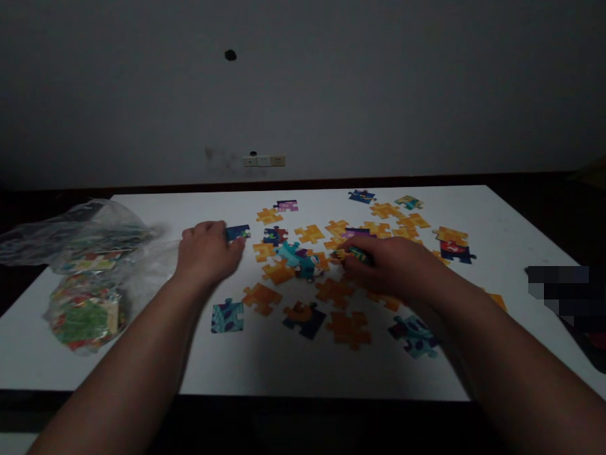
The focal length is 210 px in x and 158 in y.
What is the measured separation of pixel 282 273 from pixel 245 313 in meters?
0.092

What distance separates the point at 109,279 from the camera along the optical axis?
0.293m

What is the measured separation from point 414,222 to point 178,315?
442mm

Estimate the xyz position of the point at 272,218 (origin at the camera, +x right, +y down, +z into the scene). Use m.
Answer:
(-0.064, -0.024, 0.431)

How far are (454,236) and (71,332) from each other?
0.615 m

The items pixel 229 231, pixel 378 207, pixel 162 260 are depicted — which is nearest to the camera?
pixel 162 260

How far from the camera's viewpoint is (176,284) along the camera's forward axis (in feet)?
0.865

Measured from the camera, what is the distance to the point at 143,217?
0.429 m

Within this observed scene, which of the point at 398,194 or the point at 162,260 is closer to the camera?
the point at 162,260

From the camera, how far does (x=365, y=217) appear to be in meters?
0.443

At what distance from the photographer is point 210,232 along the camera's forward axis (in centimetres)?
34.4

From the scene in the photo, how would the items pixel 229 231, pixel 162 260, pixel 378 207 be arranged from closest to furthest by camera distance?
pixel 162 260 → pixel 229 231 → pixel 378 207

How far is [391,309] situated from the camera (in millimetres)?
323

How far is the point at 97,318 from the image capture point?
0.839 ft

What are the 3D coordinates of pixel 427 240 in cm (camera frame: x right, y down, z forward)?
(22.0, 3.0, 40.8)

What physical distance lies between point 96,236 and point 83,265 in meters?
0.061

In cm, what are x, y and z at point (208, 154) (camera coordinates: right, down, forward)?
(-55.7, -56.5, 115.4)

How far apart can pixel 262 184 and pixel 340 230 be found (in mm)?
1116

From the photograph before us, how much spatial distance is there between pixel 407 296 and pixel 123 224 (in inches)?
16.85

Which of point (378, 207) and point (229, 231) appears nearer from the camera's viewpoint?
point (229, 231)

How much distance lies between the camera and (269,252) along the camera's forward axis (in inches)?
14.71

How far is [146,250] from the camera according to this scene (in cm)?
33.5
